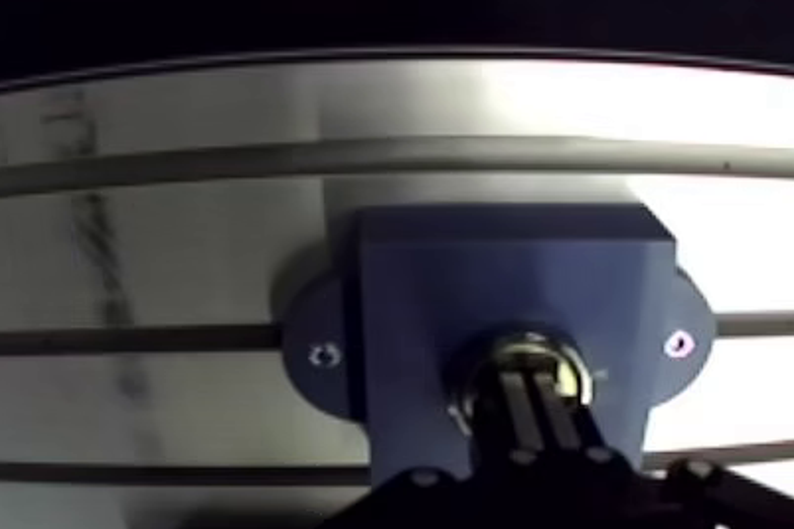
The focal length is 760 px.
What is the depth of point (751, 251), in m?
0.20
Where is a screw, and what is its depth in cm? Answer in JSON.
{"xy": [326, 352], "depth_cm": 20.0}
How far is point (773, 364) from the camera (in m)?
0.21
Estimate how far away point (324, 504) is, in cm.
23.8
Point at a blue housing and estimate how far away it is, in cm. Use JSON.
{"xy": [429, 277], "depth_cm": 17.2}
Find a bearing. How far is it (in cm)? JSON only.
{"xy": [475, 370], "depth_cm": 17.6}
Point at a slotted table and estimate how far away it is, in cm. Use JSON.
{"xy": [50, 405], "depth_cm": 21.8}
